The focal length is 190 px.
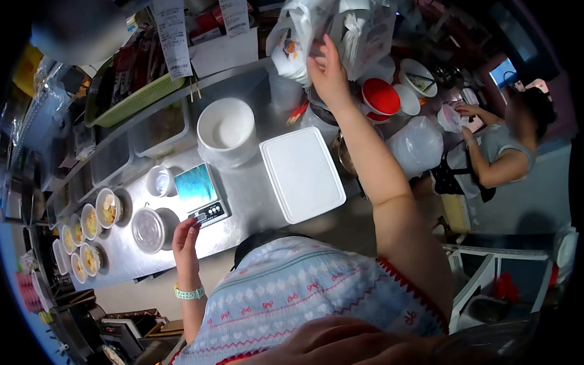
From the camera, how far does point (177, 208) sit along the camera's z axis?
60.9 centimetres

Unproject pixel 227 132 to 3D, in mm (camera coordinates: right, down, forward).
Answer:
(-204, -158, 581)

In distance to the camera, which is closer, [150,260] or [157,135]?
[150,260]

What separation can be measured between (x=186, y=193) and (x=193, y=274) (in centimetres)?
33.1

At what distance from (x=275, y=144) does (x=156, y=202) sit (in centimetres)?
50.8

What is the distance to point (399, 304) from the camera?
6.10 inches

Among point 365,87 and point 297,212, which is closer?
point 297,212

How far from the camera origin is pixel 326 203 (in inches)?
21.95

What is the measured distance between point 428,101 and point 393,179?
934mm

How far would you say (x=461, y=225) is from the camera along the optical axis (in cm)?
136.2

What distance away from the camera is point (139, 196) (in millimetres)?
616

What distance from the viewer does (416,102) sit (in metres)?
0.731

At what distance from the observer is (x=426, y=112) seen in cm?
84.6

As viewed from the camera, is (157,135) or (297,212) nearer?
(297,212)

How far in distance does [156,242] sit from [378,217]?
2.229ft

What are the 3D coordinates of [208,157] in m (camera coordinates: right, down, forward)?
(-0.283, -0.085, 0.616)

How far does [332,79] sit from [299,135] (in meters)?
0.277

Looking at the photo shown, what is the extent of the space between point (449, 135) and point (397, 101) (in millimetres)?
566

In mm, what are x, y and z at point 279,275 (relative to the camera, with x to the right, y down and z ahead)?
(-19, 149, 286)

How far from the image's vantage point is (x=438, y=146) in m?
0.514

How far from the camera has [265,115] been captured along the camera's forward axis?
0.719 meters
